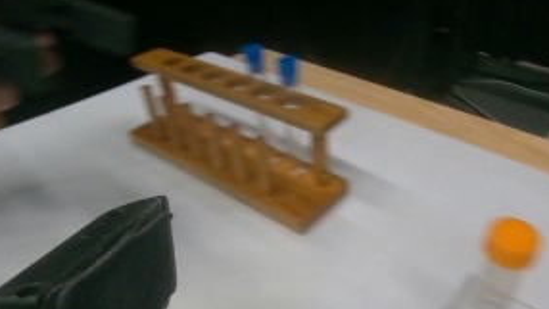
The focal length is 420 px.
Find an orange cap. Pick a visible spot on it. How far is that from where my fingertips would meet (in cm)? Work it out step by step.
Where the fingertips would meet: pixel (366, 214), depth ≈ 11.2 cm
Orange cap: pixel (513, 238), depth ≈ 16.5 cm
Forward = object depth − fingertip depth = 16.5 − 11.2 = 5.3 cm
Right of the fingertips ≈ 6.3 cm
Down from the fingertips ≈ 1.3 cm
Total distance = √(forward² + right² + down²) = √(5.3² + 6.3² + 1.3²) = 8.3 cm
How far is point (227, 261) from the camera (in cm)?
31.8
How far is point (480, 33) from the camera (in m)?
2.054
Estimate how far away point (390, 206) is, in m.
0.365
